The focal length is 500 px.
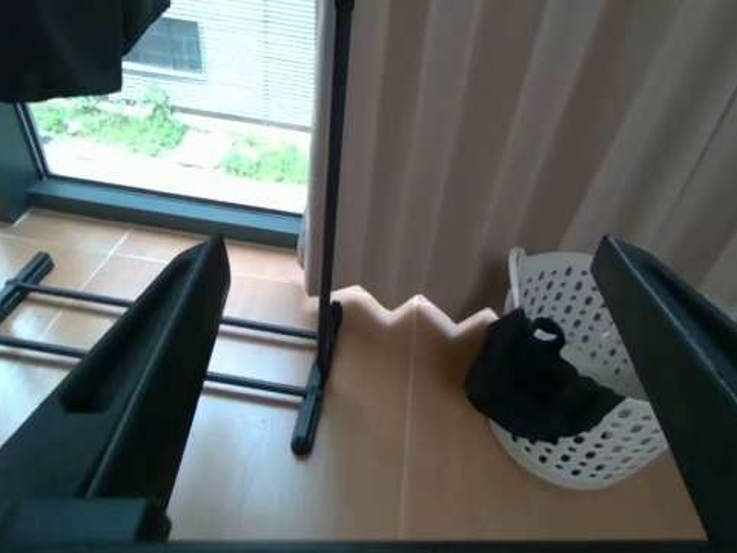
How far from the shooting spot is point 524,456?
931 millimetres

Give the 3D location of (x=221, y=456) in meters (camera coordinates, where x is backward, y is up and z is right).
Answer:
(-0.876, -0.319, -0.259)

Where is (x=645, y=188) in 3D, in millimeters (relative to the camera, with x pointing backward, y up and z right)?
(-975, 176, 553)

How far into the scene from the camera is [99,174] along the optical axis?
1412mm

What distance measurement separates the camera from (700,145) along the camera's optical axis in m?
0.919

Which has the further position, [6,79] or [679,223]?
[679,223]

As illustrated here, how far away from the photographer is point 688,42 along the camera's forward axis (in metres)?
0.839

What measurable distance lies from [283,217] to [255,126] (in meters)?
0.255

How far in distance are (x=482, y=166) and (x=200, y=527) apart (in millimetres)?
826

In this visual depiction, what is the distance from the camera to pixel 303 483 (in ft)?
2.808

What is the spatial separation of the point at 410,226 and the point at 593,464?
1.937 ft

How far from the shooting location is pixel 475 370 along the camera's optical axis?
2.800ft

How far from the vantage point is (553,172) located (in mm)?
1010

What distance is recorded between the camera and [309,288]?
1204 mm

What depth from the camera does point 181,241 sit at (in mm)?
1394

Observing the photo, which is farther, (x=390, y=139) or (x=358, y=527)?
(x=390, y=139)

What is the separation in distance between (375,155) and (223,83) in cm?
48.1

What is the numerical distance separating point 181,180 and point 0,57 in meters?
0.844

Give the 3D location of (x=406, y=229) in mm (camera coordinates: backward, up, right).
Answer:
(-1107, 105, 84)

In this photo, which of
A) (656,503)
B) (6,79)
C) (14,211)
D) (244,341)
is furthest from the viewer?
(14,211)

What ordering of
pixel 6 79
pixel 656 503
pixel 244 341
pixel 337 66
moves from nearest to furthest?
pixel 6 79 < pixel 337 66 < pixel 656 503 < pixel 244 341

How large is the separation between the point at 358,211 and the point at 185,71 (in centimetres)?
58.7
